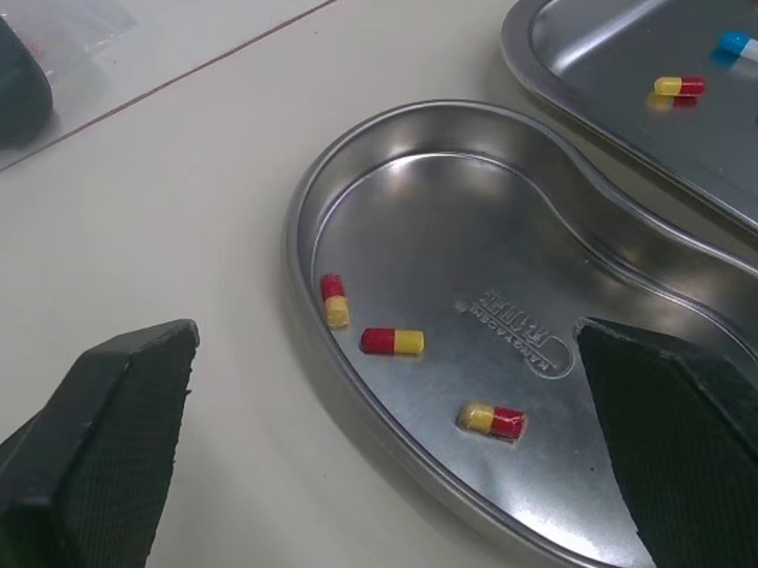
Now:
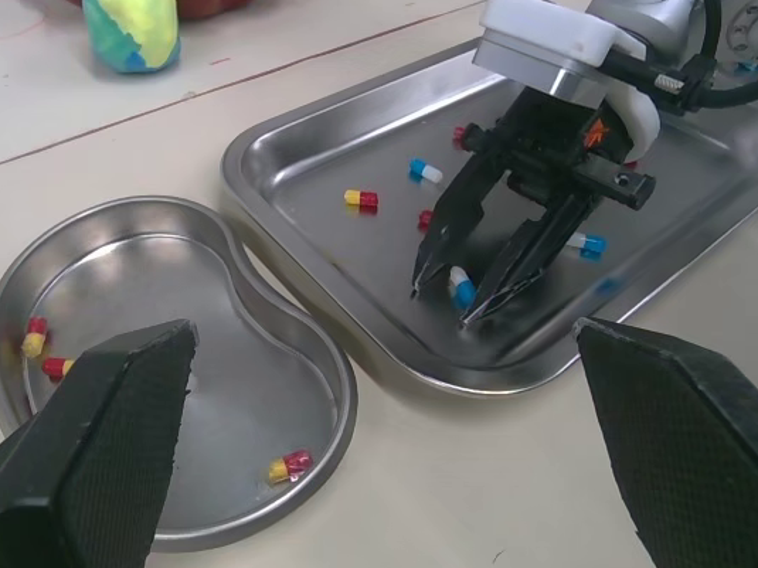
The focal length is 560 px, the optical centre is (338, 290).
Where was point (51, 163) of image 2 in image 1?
[253, 69]
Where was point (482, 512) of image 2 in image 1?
out of view
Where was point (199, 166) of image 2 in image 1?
[445, 58]
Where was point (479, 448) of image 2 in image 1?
out of view
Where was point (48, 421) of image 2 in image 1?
on the gripper
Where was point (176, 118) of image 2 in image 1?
out of view
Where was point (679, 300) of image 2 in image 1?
out of view
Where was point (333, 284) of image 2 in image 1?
[747, 208]
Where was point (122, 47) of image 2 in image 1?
out of view
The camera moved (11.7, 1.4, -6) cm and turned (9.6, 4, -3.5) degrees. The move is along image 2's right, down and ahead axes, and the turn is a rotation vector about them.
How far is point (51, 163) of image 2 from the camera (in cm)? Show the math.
In image 1: (253, 69)
Lens distortion: small
Corrected for the turn = (253, 69) rotated by (-9.6, -4, 3.5) degrees = (228, 164)
Disparity in x = 228 − 51 = 177 px
Pixels from centre = 228 − 338 = -110 px
Depth = (focal length × move right − pixels from centre × move ahead) ÷ disparity = (560 × 11.7 − (-110) × (-6)) ÷ 177 = (6552 − 660) ÷ 177 = 5892 ÷ 177 = 33.3 cm
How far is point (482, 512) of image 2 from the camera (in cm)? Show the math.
In image 1: out of view, so can't triangulate
Depth by eye ≈ 19.3 cm
